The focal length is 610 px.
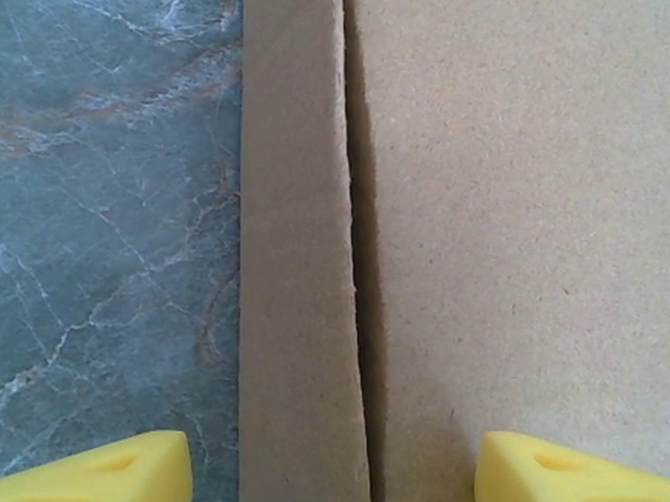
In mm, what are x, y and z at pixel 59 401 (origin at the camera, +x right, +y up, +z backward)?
(-56, -30, -122)

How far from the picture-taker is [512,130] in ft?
0.352

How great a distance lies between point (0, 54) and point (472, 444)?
11.9 centimetres

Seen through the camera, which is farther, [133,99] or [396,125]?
[133,99]

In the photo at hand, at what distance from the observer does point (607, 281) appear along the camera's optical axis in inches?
4.34

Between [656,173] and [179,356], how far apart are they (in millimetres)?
105

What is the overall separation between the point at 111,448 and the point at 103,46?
0.090 m

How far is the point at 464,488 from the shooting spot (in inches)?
3.75

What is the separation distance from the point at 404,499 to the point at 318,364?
24 mm

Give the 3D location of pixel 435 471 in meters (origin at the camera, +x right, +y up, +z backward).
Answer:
(0.015, -0.034, -0.094)

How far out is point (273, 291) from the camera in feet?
0.363

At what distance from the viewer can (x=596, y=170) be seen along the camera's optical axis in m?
0.113

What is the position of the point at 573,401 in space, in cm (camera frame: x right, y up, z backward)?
(4.1, -2.6, -10.4)

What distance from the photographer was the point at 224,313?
13.8 centimetres

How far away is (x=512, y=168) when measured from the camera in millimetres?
106

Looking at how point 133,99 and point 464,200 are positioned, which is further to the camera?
point 133,99

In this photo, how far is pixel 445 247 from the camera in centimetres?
10.0

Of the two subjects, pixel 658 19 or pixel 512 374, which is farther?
pixel 658 19

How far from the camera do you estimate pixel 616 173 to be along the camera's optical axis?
114mm

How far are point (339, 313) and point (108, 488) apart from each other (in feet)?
0.128

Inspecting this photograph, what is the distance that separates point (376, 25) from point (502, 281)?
0.048m
